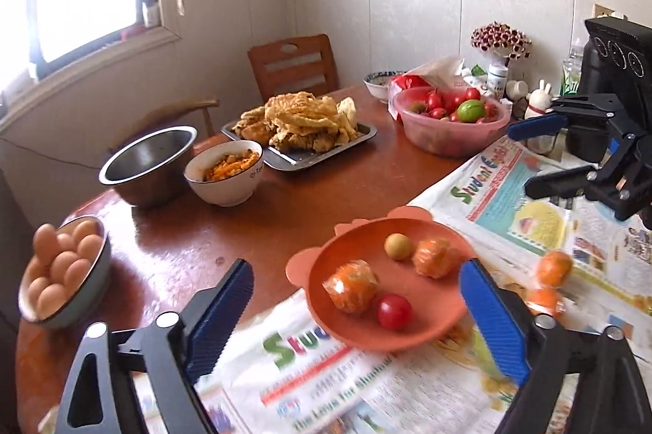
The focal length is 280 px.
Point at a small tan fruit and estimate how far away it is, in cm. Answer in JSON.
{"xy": [398, 246], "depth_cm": 26.3}
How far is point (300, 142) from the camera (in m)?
0.461
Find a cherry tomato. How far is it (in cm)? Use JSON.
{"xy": [393, 311], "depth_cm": 20.1}
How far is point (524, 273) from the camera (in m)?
0.246
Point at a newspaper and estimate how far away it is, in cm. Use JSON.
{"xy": [392, 405], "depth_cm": 15.6}
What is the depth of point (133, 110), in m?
0.808
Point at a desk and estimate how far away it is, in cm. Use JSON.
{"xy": [196, 245], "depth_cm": 29.8}
